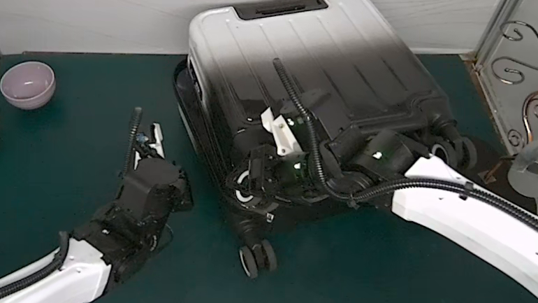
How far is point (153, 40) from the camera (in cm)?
122.3
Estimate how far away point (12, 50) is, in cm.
125.1
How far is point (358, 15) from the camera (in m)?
1.024
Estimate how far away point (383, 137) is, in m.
0.585
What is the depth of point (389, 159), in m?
0.557
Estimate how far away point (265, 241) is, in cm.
88.0
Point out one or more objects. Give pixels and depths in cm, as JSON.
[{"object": "purple ceramic bowl", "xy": [26, 85], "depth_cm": 114.0}]
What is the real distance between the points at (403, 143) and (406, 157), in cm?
1.7
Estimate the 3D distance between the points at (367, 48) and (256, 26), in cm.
21.3
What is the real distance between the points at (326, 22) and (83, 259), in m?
0.657
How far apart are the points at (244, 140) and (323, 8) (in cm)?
38.4
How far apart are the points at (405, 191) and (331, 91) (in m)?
0.360
